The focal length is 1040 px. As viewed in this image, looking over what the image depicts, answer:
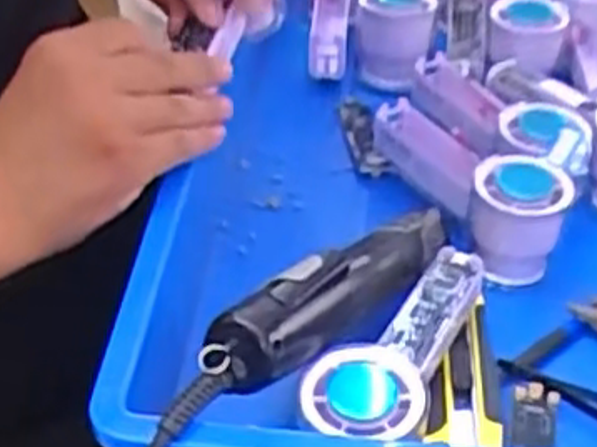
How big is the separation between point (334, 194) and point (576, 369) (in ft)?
0.68

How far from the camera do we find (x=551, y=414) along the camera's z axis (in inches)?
20.64

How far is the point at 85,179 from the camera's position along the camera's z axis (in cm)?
50.9

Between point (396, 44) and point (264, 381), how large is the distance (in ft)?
1.26

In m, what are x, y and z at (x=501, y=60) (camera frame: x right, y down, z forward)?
(0.145, -0.116, 0.753)

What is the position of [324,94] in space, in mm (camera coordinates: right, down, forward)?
(19, -95, 775)

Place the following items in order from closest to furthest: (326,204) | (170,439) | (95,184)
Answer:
(170,439), (95,184), (326,204)

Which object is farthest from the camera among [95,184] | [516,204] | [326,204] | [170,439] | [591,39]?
[591,39]

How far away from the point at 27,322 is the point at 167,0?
0.22m

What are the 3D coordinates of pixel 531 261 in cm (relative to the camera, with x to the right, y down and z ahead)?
(13.2, 2.1, 58.8)

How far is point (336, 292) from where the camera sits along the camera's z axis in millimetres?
491

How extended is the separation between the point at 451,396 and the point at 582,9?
1.203 ft

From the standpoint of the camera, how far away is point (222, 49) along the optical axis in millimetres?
615

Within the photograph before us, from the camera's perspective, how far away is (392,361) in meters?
0.47

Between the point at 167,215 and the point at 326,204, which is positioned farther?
the point at 326,204

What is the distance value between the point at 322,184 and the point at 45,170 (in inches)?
8.98

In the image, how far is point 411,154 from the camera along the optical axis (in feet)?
2.17

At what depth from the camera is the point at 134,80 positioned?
547 millimetres

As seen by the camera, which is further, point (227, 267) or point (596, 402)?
point (227, 267)

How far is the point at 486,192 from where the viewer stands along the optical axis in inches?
22.67

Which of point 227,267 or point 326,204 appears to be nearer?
point 227,267

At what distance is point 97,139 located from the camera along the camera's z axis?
19.91 inches

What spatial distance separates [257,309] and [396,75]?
1.161 ft
